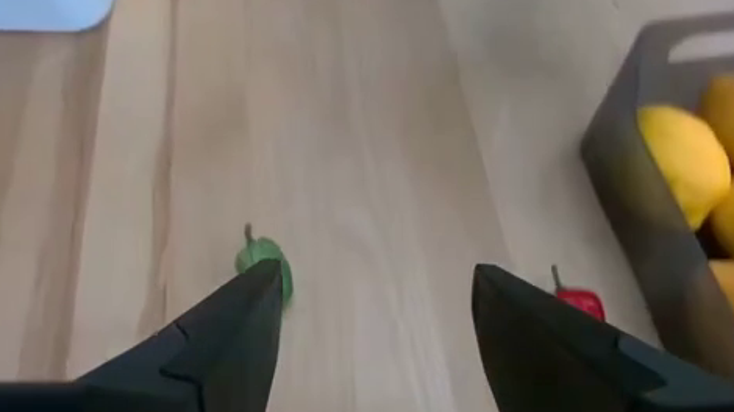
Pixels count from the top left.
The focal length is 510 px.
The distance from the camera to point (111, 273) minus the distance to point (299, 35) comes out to -8.5 centimetres.
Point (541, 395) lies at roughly 8.1 centimetres from the camera.
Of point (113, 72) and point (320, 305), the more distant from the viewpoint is point (113, 72).
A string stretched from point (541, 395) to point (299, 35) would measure 31.4 centimetres.
